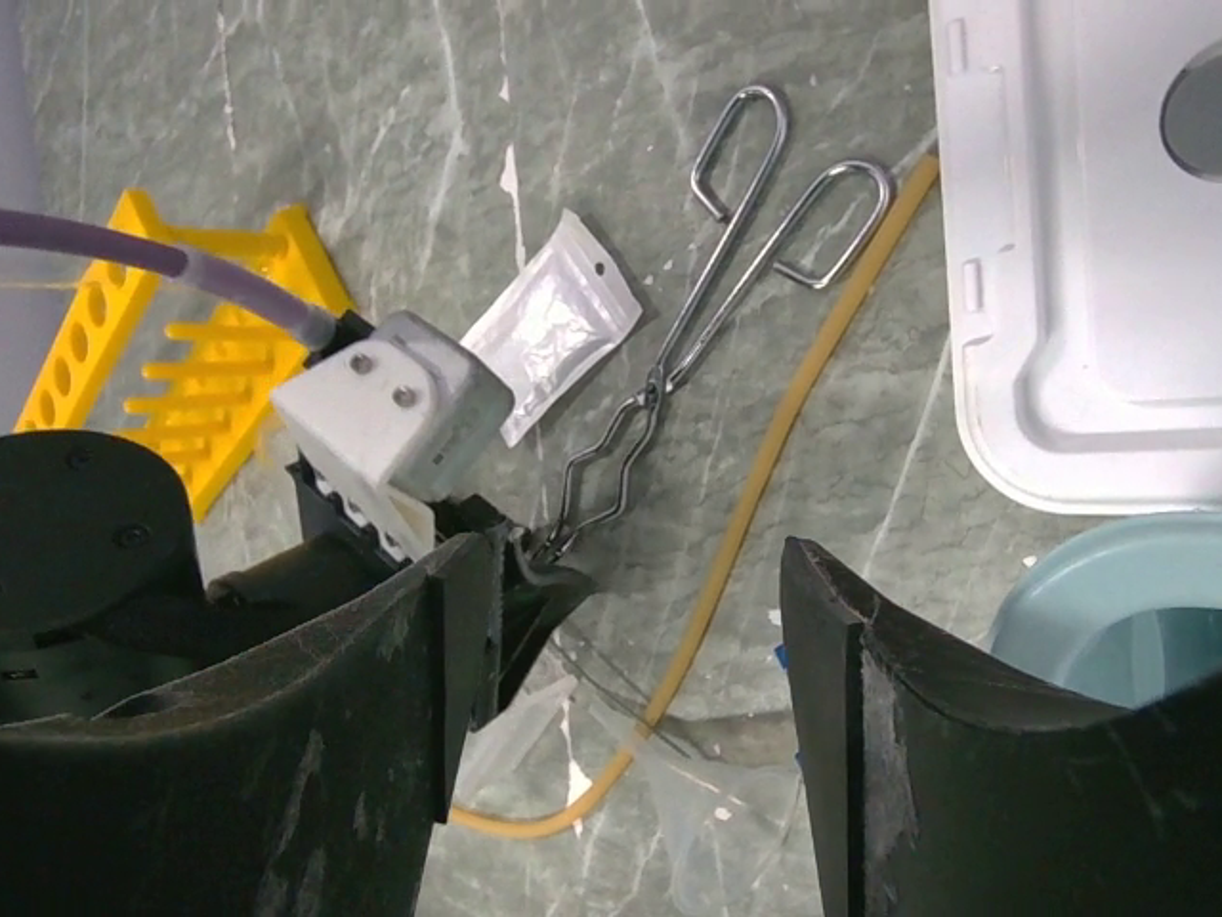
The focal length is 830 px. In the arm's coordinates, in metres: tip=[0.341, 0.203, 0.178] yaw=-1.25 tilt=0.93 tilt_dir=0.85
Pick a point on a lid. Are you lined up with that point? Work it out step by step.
Lid: pixel (1200, 148)
Going straight down, the gripper lands at: (923, 468)
Offset right in the picture ≈ 0.077 m
Offset up in the picture ≈ 0.092 m
Picture right, in the arm's axes = (cos(yaw), sin(yaw)) = (cos(-1.25), sin(-1.25)) = (0.315, -0.949)
Picture up, in the arm's axes = (-sin(yaw), cos(yaw)) = (0.949, 0.315)
Move = offset right × picture right + offset up × picture up = 0.077 × (0.315, -0.949) + 0.092 × (0.949, 0.315) = (0.112, -0.044) m
Target = tip + move = (0.341, 0.203) + (0.112, -0.044) = (0.453, 0.159) m
Distance to move = √(0.112² + (-0.044)²) = 0.120 m
Lined up (within 0.02 m)? 0.120 ≥ 0.02, so no
